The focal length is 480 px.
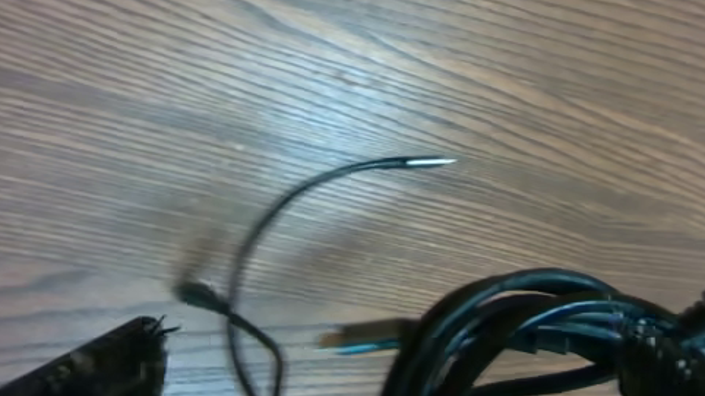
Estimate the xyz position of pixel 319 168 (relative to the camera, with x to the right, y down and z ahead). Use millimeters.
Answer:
(-18, -17, 278)

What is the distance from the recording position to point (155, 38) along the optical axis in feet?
0.837

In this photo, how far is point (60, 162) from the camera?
25.1 centimetres

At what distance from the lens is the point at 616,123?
319 millimetres

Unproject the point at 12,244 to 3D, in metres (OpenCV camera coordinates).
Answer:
(-0.166, 0.023, 0.250)

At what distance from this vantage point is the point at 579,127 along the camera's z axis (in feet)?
1.027

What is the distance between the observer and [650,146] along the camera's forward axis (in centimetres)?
32.7

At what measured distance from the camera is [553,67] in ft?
1.001

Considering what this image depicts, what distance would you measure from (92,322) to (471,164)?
229 millimetres

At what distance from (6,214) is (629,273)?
38.4 centimetres

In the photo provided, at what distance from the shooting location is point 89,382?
0.078m

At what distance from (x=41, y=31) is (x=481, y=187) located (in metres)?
0.254

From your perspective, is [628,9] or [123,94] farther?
[628,9]

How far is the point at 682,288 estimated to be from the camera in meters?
0.343

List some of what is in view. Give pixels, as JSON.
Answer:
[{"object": "single thin cord", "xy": [290, 196]}]

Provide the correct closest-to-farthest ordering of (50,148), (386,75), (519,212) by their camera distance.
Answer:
(50,148), (386,75), (519,212)

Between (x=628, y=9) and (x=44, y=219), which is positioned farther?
(x=628, y=9)

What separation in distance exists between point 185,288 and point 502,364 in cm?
20.6
